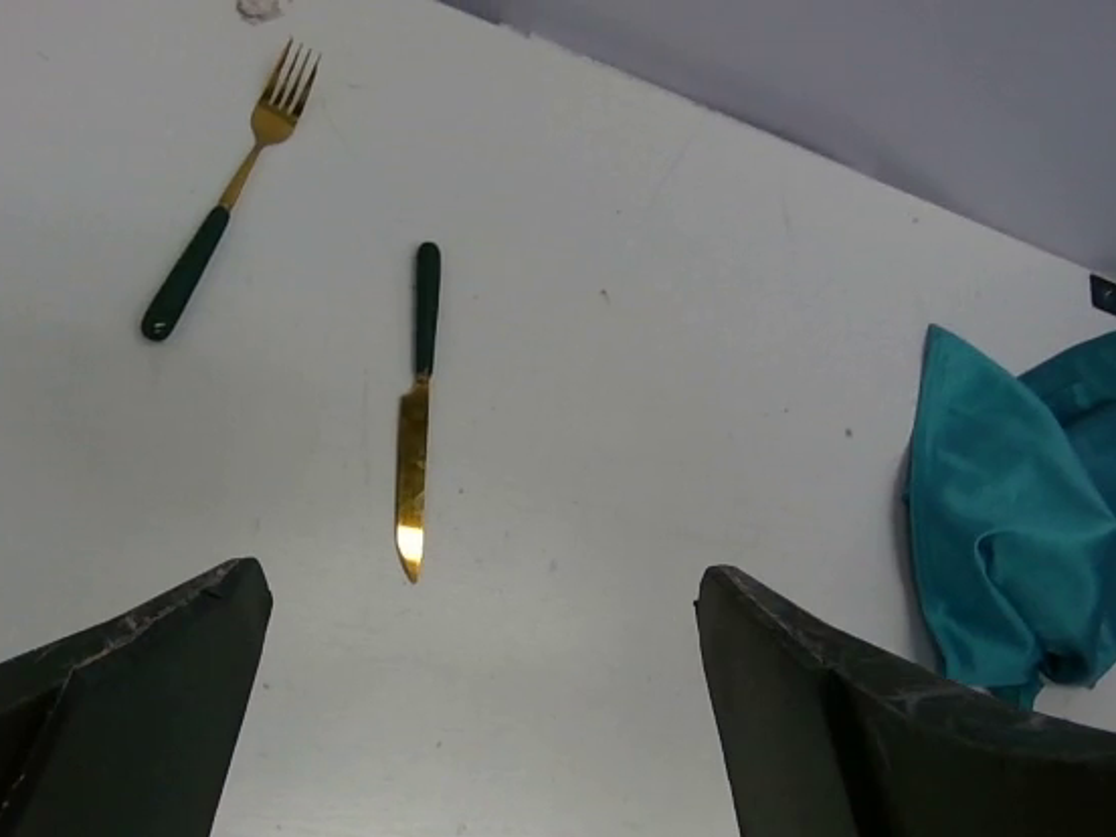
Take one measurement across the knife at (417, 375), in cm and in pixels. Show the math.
Real size ≈ 18.9 cm
Opposite edges: (406, 570), (426, 243)
Size in pixels = sqrt((426 - 406)^2 + (570 - 243)^2) = 328 px
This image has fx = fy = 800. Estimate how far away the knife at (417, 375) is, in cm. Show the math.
Distance = focal length * real size / size in pixels = 800 * 18.9 / 328 = 46.1 cm
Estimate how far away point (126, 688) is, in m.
0.098
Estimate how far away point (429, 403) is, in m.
0.451
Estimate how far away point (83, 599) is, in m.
0.371
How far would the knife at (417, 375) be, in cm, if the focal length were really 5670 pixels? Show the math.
Distance = focal length * real size / size in pixels = 5670 * 18.9 / 328 = 326.7 cm
